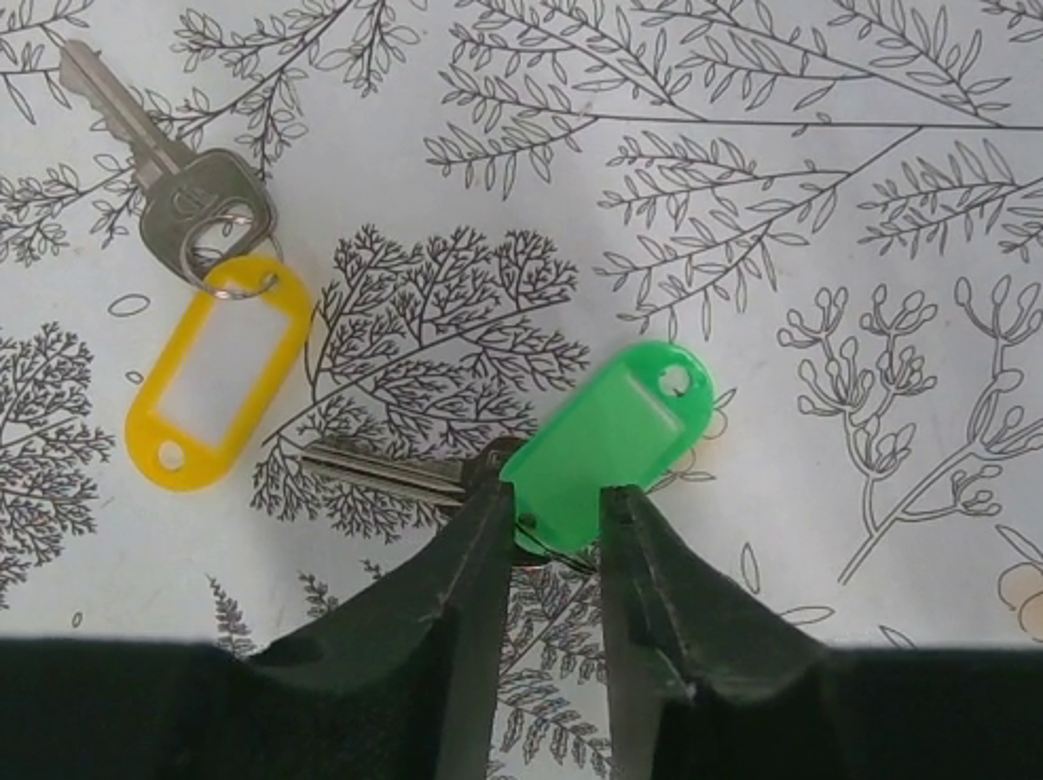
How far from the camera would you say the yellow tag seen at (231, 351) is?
Roughly 6.2 in.

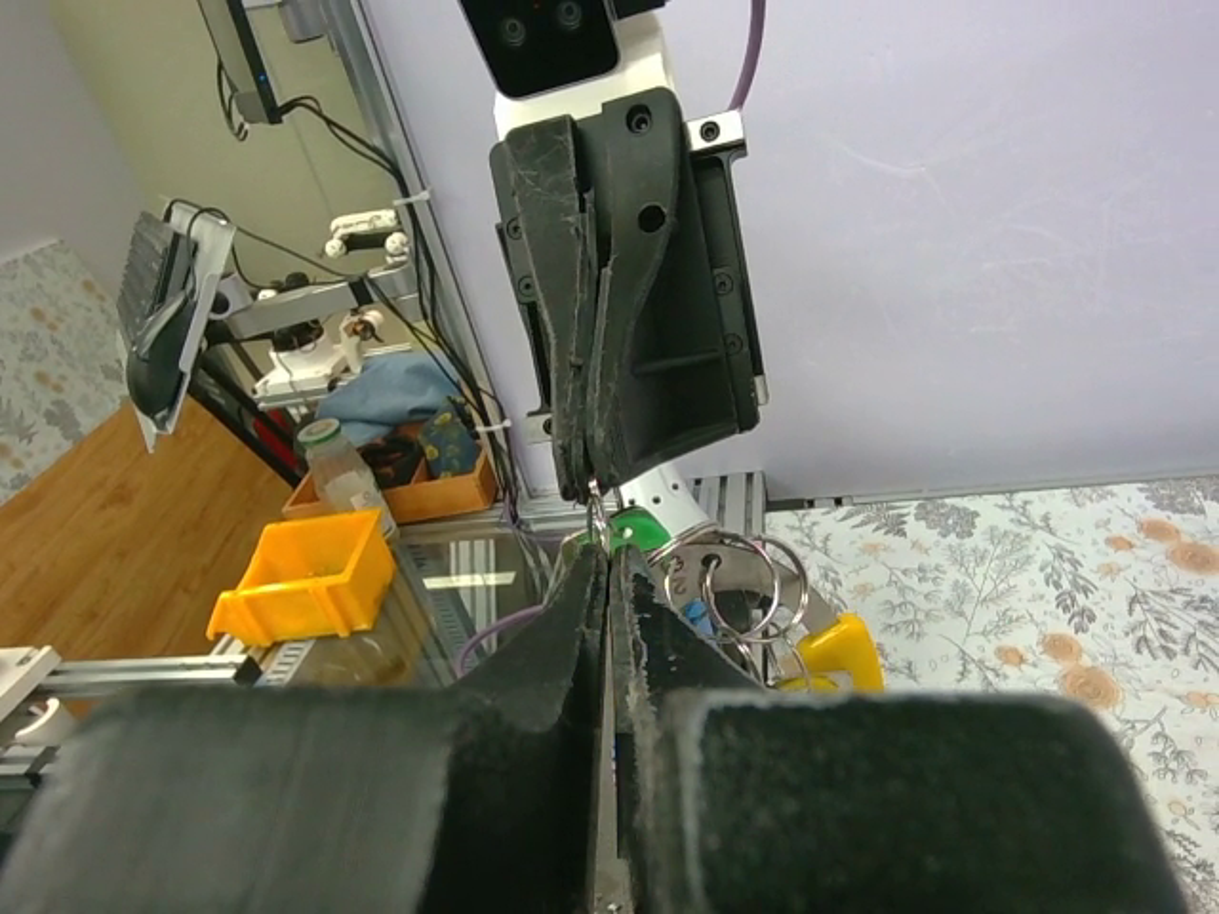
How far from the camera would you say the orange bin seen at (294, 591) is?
Roughly 28.8 in.

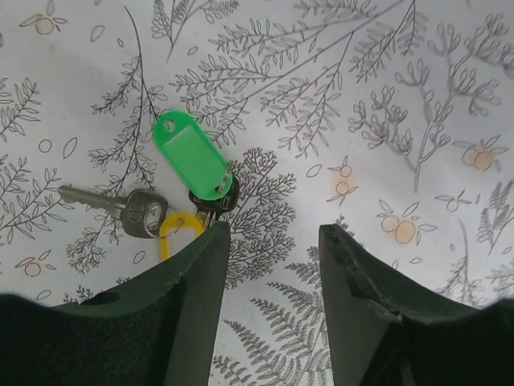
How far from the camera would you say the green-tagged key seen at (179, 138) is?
Roughly 7.1 in.

